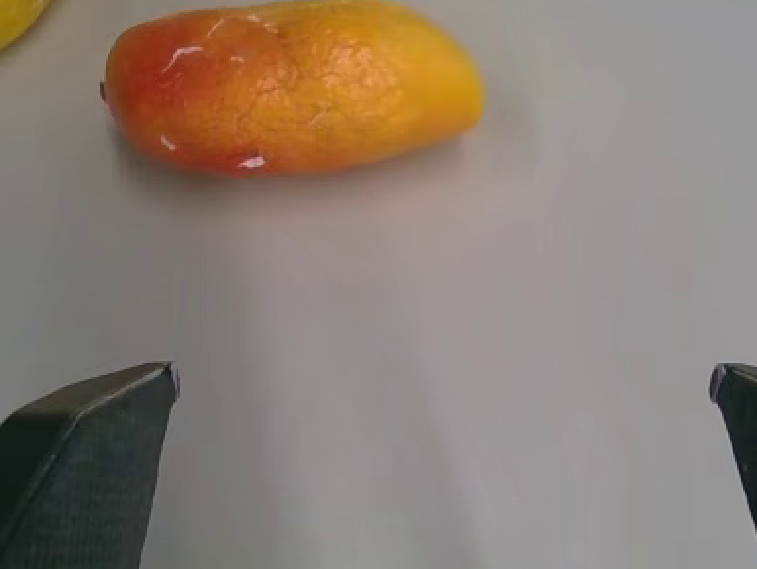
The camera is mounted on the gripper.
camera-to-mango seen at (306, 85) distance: 21.6 cm
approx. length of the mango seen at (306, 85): 10.8 cm
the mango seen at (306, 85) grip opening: 4.9 cm
